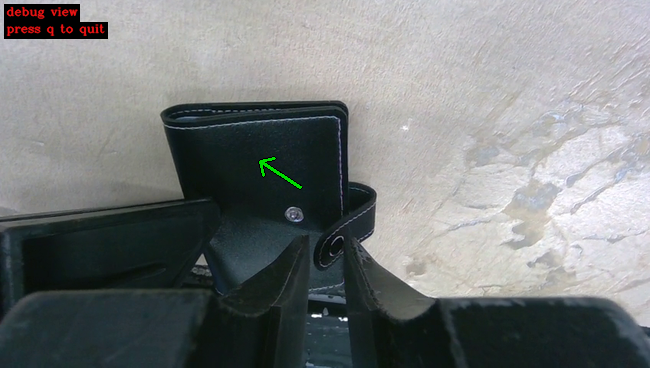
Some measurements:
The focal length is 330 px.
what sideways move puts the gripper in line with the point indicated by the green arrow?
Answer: 28 mm left.
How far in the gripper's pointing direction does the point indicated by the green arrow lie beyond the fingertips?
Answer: About 22 mm, forward only.
